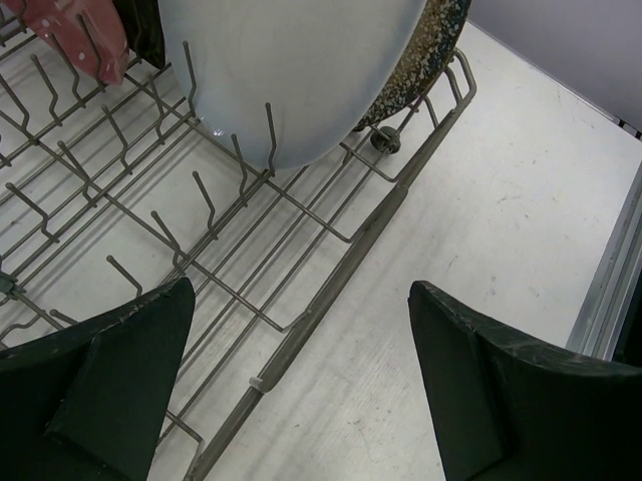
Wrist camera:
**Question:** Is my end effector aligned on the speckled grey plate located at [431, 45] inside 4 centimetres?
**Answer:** nope

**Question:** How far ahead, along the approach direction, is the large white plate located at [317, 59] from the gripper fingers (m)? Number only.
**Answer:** 0.199

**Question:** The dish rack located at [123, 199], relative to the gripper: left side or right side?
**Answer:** left

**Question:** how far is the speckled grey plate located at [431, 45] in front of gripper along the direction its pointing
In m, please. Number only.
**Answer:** 0.236

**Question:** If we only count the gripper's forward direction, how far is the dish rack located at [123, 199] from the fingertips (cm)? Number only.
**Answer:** 20.1

